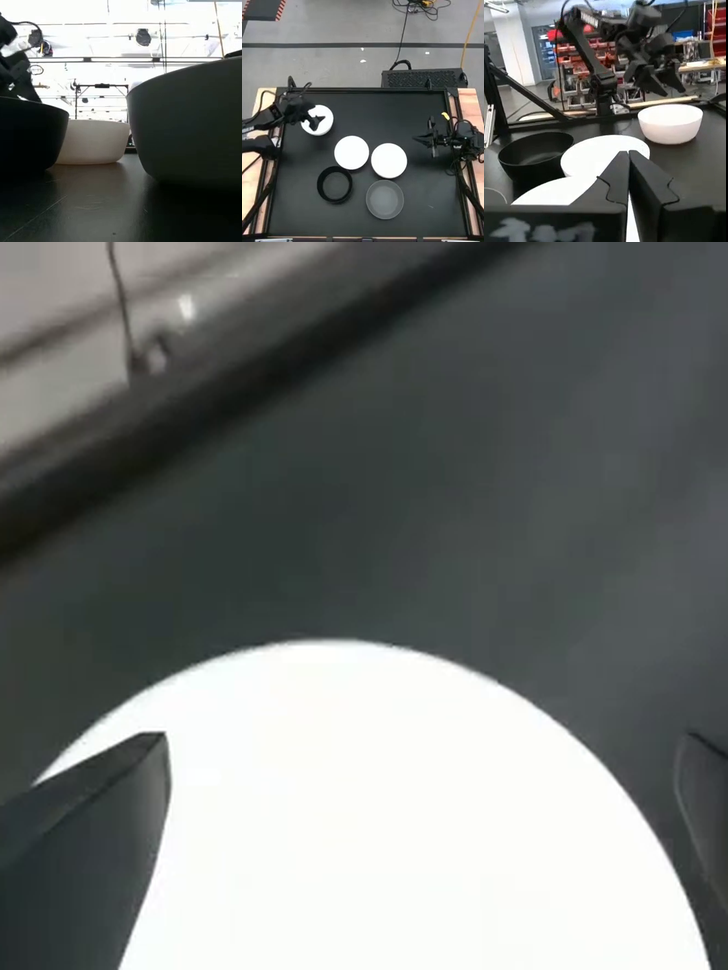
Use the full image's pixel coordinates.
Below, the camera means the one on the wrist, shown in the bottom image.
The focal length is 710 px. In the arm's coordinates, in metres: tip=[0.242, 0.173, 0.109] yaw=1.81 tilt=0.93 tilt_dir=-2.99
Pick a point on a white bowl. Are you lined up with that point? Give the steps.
White bowl: pixel (358, 835)
Where the gripper would land if lowered vertically: (349, 933)
Gap right in the image ≈ -0.002 m
Gap up in the image ≈ 0.017 m
Image right, in the arm's axes = (cos(yaw), sin(yaw)) = (cos(1.81), sin(1.81)) = (-0.237, 0.972)
Image up, in the arm's axes = (-sin(yaw), cos(yaw)) = (-0.972, -0.237)
Move = gap right × image right + gap up × image up = -0.002 × (-0.237, 0.972) + 0.017 × (-0.972, -0.237) = (-0.016, -0.006) m
New position = tip + move = (0.242, 0.173) + (-0.016, -0.006) = (0.226, 0.167) m
Length of the move = √((-0.016)² + (-0.006)²) = 0.017 m
Lined up (within 0.02 m)? 0.017 < 0.02, so yes
